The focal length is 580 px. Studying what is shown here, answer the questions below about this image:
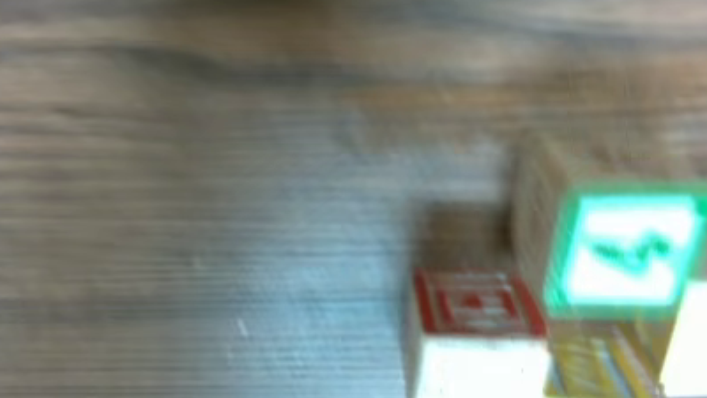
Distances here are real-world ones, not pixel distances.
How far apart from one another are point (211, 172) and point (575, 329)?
0.357 ft

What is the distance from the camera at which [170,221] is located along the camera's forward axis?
147mm

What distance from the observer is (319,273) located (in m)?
0.154

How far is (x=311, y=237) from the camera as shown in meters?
0.149

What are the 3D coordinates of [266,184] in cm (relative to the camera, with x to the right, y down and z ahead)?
(-2.2, -0.3, 14.3)

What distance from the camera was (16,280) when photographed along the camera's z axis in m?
0.154

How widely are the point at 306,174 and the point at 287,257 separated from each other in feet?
0.080

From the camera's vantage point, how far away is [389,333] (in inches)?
6.39

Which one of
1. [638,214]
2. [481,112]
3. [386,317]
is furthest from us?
[386,317]

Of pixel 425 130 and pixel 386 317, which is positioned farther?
pixel 386 317

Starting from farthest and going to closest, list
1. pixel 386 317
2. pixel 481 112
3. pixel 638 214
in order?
pixel 386 317 > pixel 481 112 > pixel 638 214

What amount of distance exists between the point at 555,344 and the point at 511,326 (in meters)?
0.036

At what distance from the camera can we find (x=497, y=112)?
0.135 metres

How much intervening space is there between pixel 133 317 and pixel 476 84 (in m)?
0.111

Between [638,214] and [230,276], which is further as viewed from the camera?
[230,276]

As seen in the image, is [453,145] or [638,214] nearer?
[638,214]

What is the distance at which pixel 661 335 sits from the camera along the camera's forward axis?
132 mm

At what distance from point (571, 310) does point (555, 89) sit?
0.163ft

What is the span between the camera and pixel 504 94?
0.438ft

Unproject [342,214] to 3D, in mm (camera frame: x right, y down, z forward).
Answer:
(-3, 4, 146)

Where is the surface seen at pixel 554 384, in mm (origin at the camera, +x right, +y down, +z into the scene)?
(51, 47, 143)

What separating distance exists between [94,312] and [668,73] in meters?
0.158

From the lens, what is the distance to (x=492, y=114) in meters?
0.135
